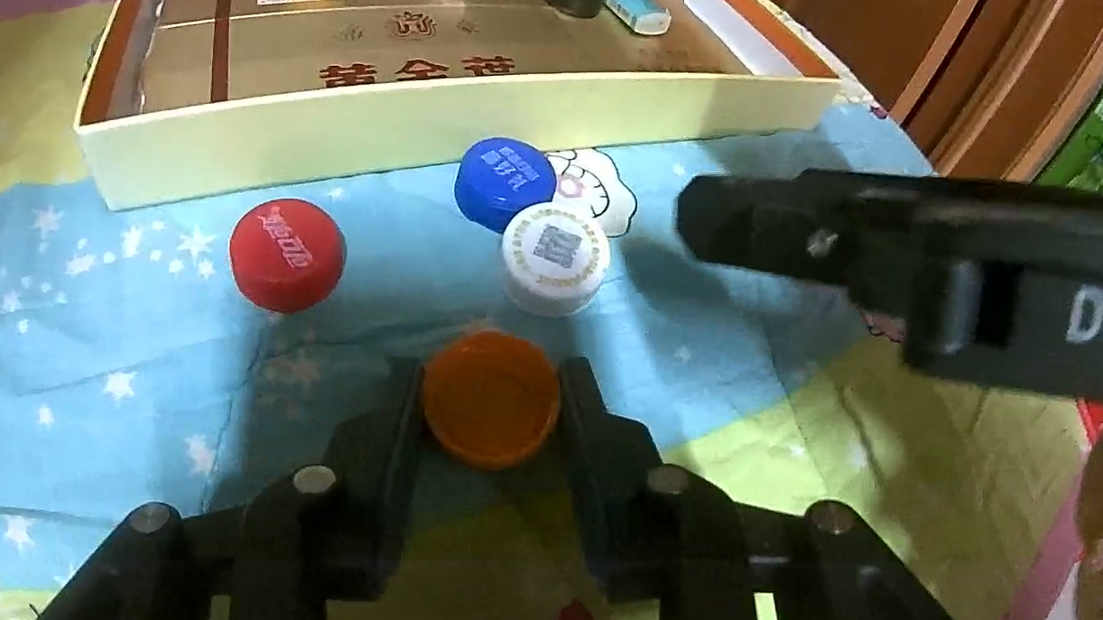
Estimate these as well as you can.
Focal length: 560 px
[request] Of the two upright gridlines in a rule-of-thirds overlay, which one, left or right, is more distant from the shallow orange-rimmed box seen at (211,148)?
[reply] right
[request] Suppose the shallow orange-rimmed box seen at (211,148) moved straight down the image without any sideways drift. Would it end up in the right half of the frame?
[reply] no
